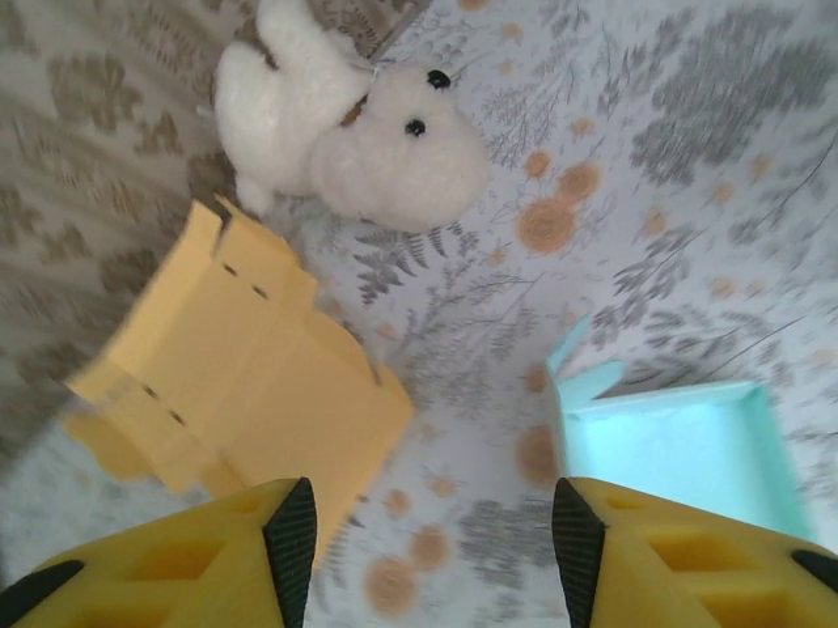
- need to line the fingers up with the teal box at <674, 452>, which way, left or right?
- right
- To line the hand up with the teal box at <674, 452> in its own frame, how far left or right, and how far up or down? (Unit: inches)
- 6.1 in right; 5.6 in down
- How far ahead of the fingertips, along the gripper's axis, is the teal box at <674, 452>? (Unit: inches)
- 7.0 in
